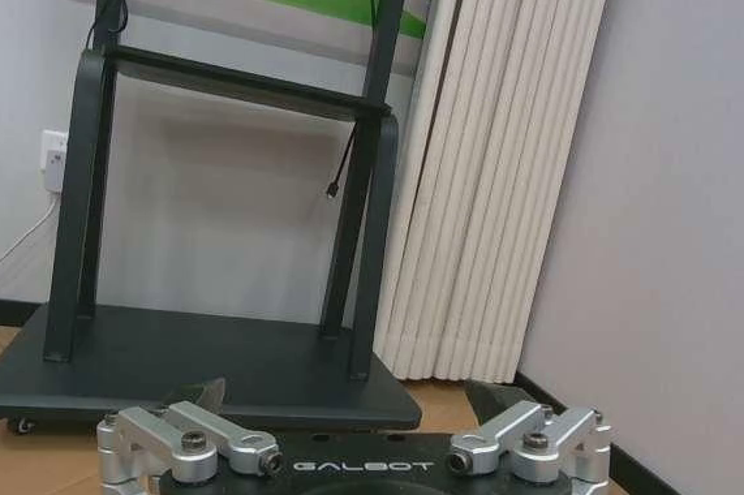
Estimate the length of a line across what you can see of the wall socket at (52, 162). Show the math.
Actual size: about 12.5 cm
Opposite edges: (50, 192), (55, 131)
Size in the image = sqrt((55 - 50)^2 + (192 - 131)^2) = 61 px
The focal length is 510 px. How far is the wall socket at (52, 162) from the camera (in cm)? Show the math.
Distance = focal length * actual size / size in the image = 510 * 12.5 / 61 = 104.5 cm
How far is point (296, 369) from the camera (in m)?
0.944
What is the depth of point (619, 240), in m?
1.006
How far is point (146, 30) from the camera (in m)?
1.023
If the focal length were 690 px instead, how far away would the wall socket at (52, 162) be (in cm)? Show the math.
Distance = focal length * actual size / size in the image = 690 * 12.5 / 61 = 141.4 cm
